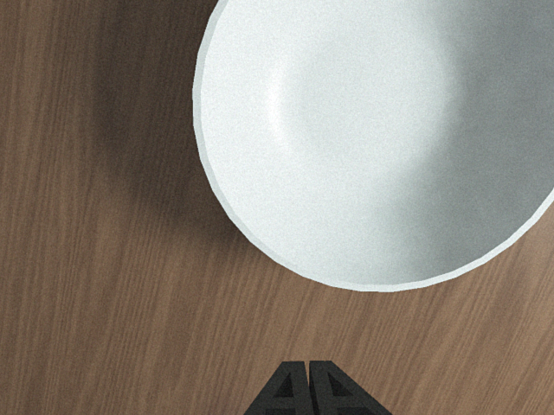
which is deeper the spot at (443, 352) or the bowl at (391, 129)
the spot at (443, 352)
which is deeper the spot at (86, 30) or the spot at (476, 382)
the spot at (476, 382)
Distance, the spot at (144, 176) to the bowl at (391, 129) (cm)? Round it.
approx. 11 centimetres
